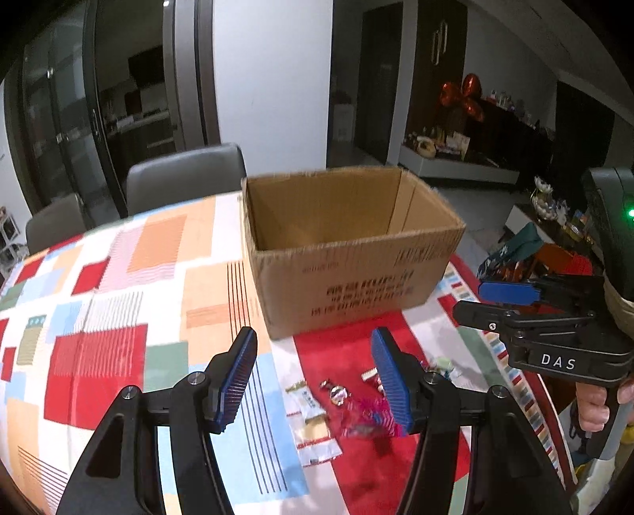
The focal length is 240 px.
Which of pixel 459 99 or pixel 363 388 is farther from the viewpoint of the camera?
pixel 459 99

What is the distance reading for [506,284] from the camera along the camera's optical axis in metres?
0.15

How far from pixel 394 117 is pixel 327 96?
157.3cm

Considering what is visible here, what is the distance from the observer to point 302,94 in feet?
3.41

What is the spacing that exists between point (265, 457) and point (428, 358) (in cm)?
23.3

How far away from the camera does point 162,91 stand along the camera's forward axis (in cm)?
214.4

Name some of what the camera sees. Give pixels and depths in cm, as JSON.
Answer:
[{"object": "pink wrapper", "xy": [367, 418], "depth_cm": 20.2}, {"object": "open cardboard box", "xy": [357, 277], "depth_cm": 24.0}, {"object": "white-gold packet", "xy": [311, 416], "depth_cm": 21.8}]

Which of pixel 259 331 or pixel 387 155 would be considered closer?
pixel 259 331

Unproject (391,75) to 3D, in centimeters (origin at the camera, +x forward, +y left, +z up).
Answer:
(196.4, -85.3, 213.9)

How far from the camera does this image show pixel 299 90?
101.6 centimetres

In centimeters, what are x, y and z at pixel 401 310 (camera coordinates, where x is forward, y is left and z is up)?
(33.5, -12.7, -6.0)

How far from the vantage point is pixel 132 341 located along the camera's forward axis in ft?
0.91

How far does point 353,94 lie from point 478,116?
186.8 cm

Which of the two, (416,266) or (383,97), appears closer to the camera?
(416,266)

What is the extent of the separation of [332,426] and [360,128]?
3586mm

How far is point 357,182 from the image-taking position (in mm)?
324

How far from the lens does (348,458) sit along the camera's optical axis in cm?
19.7

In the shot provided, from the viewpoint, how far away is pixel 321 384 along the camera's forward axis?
253mm
